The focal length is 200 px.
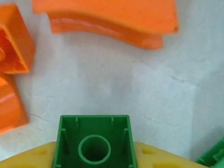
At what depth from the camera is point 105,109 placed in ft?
0.375

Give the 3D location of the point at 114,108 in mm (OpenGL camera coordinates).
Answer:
(1, -14, -114)

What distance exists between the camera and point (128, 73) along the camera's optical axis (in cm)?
11.6

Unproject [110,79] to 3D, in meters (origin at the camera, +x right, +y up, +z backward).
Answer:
(-0.001, 0.002, -0.115)

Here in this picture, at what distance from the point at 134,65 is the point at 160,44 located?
0.059ft

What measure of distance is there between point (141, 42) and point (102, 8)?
0.036 m

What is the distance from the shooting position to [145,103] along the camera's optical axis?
11.5 centimetres

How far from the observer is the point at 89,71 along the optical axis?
0.116 meters

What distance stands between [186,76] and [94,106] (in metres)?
0.055

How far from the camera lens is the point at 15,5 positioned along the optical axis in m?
0.091

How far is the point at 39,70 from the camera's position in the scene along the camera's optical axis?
116 mm

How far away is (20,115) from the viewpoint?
4.22 inches

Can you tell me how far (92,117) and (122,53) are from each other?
1.80 inches

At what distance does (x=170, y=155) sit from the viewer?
0.078 metres
